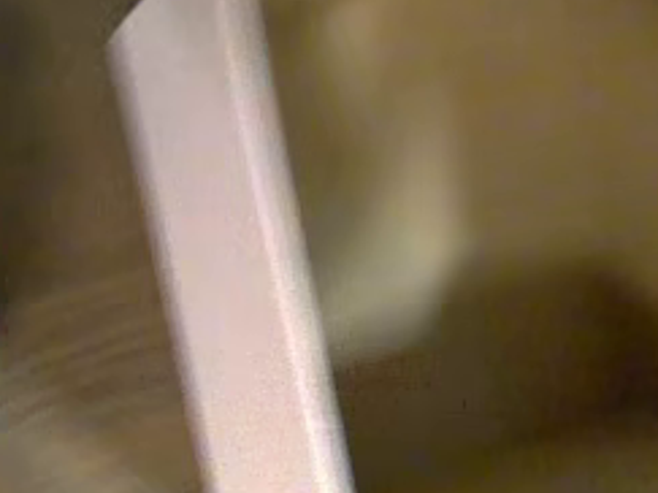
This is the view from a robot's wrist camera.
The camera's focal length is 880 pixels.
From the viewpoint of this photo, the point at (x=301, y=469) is 238 mm away.
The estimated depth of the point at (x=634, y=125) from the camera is 353 mm.
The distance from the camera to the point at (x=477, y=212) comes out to 374 mm.
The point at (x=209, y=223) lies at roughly 262 mm from the camera.
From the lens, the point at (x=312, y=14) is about 345 mm away.
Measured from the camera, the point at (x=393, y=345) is 354 mm away.
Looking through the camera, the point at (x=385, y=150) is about 358 mm away.
